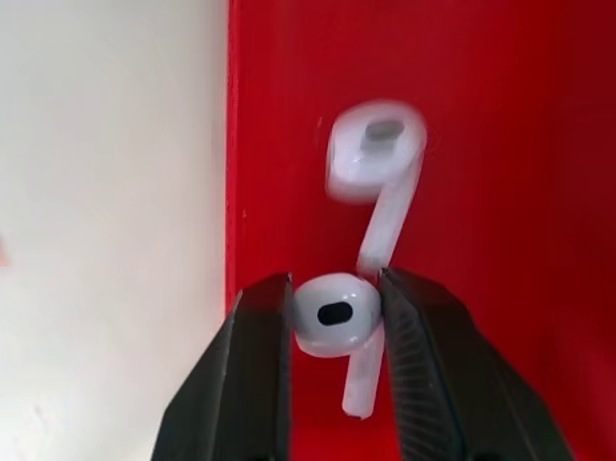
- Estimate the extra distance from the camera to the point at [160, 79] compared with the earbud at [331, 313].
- ~2.7 centimetres
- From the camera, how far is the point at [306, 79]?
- ~11.5 centimetres
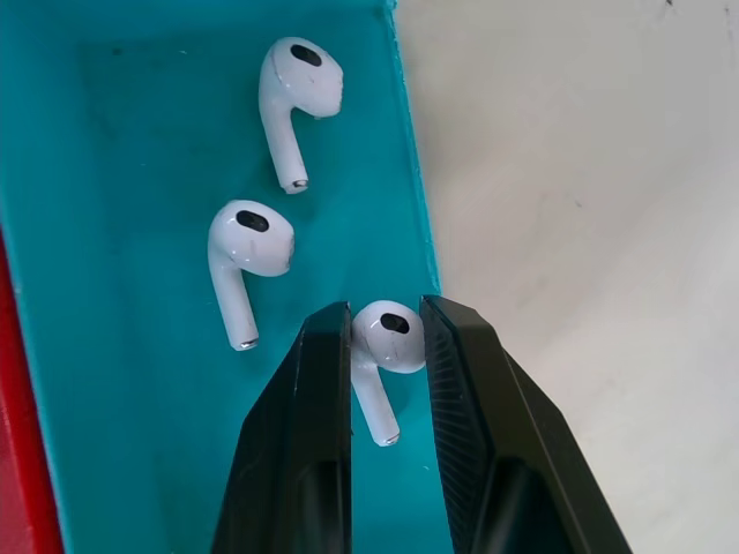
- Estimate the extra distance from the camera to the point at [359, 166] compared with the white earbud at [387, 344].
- ~3.5 centimetres
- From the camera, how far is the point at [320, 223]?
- ~13.3 centimetres
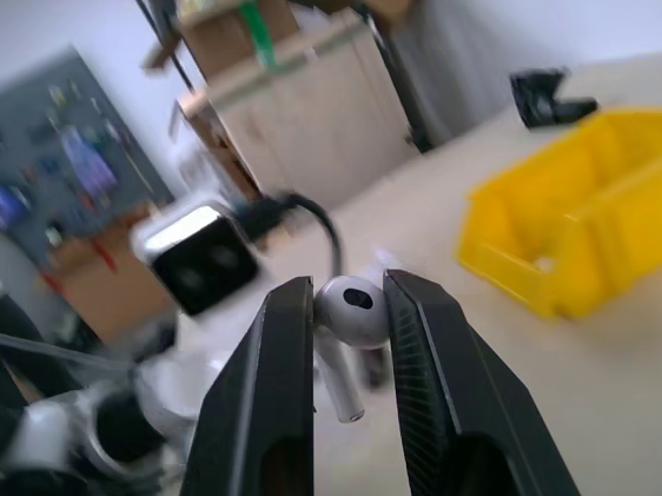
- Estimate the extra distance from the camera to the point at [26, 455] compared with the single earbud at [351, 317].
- ~20.3 centimetres
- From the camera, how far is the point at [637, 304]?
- ~30.7 centimetres
